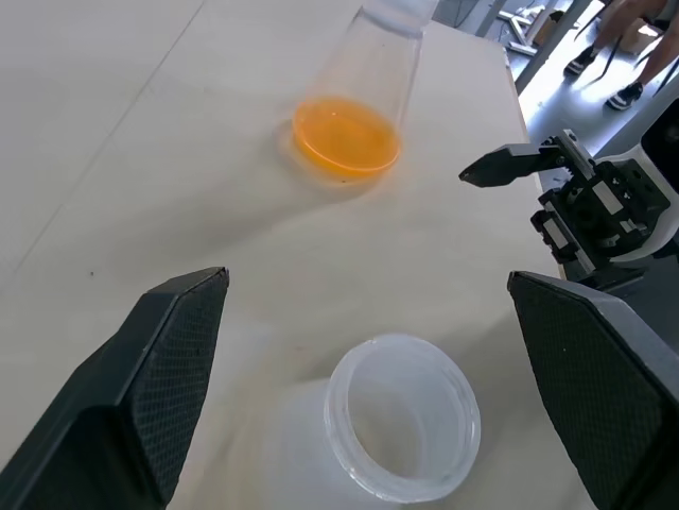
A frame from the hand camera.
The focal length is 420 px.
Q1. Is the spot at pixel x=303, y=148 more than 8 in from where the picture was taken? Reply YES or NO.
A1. YES

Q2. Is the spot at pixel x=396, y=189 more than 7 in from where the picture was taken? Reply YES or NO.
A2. YES

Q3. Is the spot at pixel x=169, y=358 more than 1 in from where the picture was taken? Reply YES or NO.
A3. YES

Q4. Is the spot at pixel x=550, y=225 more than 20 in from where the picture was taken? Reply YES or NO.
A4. NO

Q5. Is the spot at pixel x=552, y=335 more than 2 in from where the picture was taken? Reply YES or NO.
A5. YES

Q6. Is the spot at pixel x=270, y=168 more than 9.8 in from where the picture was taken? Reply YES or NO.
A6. YES

